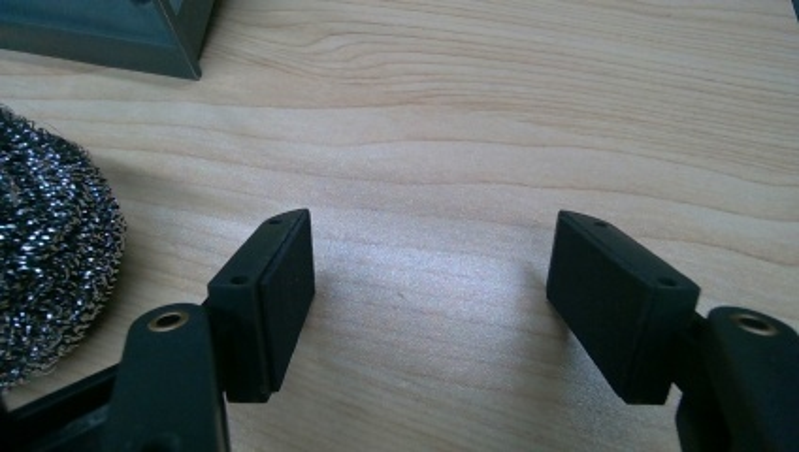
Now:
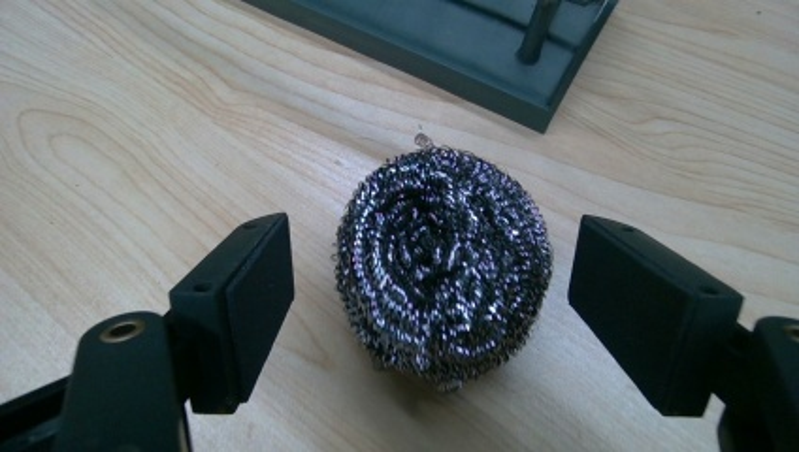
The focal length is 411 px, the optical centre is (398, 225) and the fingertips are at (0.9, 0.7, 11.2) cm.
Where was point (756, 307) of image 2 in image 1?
[438, 199]
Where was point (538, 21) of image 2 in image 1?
out of view
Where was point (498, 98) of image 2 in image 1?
[135, 54]
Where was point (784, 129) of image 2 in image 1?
[462, 17]
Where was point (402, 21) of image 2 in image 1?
out of view
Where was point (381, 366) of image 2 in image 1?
out of view
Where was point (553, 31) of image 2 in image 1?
out of view
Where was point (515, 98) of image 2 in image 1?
[149, 47]
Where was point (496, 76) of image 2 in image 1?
[116, 27]
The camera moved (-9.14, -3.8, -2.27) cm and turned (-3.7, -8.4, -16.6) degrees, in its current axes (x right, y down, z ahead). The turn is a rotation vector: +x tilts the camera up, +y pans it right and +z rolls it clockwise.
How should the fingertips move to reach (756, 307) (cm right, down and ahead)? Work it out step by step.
Match in image 1: (438, 199)
Lens distortion: small
Corrected for the turn = (438, 199) rotated by (3.7, 8.4, 16.6) degrees = (510, 193)
Parallax in x = 510 - 756 = -246 px
Pixels from centre = 510 - 398 = 112 px
Depth = (focal length * move right - pixels from centre * move ahead) / parallax = (411 * (-9.14) - 112 * (-2.27)) / (-246) = (-3756.54 - (-254.24)) / (-246) = -3502.3 / (-246) = 14.2 cm
Right of the camera ≈ 12.5 cm
Down from the camera ≈ 2.9 cm
Offset = (right, down, depth) - fingertips = (12.5, 2.9, 14.2) - (0.9, 0.7, 11.2) = (11.6, 2.2, 3.0) cm
Between the fingers? no
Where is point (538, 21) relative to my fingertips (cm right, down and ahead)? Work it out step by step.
Match in image 1: out of view, so can't triangulate
Estimated depth ≈ 15.2 cm
Right of the camera = (x - centre x) * depth / focal length = (538 - 398) * 15.2 / 411 = 5.2 cm
Down from the camera = (y - centre y) * depth / focal length = (21 - 225) * 15.2 / 411 = -7.5 cm
Offset = (right, down, depth) - fingertips = (5.2, -7.5, 15.2) - (0.9, 0.7, 11.2) = (4.3, -8.2, 4.0) cm
Between the fingers? no
